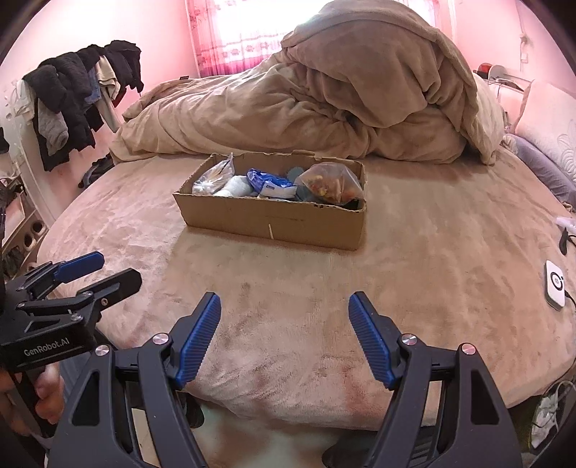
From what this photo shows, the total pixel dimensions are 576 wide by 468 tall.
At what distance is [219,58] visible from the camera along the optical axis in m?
2.071

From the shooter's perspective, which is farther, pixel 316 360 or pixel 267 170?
pixel 267 170

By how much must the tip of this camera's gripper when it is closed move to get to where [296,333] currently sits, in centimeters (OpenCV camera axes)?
(1.0, 5.8, 7.3)

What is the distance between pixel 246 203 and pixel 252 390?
0.201 meters

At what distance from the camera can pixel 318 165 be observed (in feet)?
0.847

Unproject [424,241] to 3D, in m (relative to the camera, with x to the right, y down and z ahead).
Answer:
(0.192, 0.007, 0.261)

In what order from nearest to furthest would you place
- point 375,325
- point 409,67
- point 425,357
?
point 425,357 < point 375,325 < point 409,67

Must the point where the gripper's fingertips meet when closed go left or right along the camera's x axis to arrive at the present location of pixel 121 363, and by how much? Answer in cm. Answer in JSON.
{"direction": "left", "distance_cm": 6.7}

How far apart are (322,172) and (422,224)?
176 millimetres

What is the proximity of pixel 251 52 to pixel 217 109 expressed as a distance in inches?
96.72

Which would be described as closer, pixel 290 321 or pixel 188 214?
pixel 290 321

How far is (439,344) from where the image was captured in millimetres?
163

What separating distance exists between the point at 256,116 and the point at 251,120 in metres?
0.016

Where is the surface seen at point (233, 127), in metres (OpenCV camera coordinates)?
(-0.116, -0.248, 0.455)

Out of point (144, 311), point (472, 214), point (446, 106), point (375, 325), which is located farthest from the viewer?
point (446, 106)

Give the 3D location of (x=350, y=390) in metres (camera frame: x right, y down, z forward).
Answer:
(0.060, 0.139, 0.159)

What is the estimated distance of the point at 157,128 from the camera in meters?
0.548

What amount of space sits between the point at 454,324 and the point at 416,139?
16.09 inches

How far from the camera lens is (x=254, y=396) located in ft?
0.558

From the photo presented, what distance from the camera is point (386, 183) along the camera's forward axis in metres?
0.374

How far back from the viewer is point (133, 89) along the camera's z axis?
127.5cm

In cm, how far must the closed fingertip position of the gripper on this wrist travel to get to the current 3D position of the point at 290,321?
9.6

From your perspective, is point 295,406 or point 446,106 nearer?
point 295,406

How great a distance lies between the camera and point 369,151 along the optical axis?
44.4 centimetres

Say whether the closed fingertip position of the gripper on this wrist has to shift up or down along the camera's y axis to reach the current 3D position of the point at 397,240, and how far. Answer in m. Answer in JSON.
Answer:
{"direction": "up", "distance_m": 0.031}

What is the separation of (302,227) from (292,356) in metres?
0.143

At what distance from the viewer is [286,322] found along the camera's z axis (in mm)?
211
